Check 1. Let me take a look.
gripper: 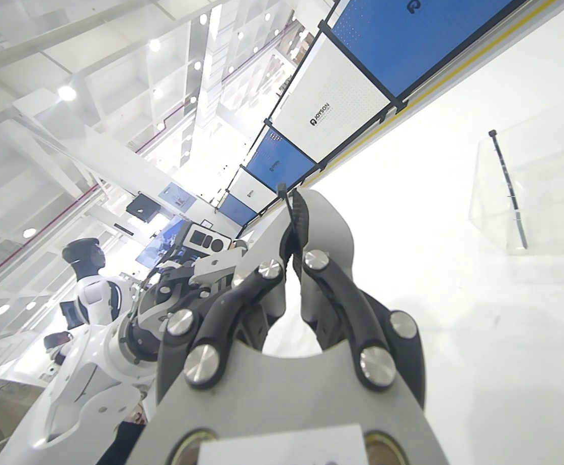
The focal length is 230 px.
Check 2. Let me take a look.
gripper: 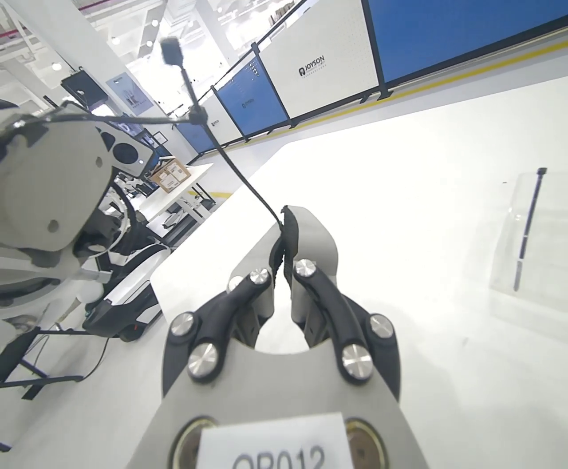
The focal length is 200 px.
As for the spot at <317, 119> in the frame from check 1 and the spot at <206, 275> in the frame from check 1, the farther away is the spot at <317, 119> in the frame from check 1.
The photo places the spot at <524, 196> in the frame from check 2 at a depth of 0.6 ft.
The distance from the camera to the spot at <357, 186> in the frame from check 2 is 1.1 ft.
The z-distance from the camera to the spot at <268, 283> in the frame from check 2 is 0.3 ft.
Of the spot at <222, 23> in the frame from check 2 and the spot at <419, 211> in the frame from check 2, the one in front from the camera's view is the spot at <419, 211> in the frame from check 2.
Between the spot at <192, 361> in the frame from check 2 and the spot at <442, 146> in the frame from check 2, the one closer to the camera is the spot at <192, 361> in the frame from check 2.
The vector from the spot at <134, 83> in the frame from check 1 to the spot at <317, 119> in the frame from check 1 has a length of 10.7 ft.
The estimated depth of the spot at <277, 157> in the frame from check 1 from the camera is 11.3 ft.
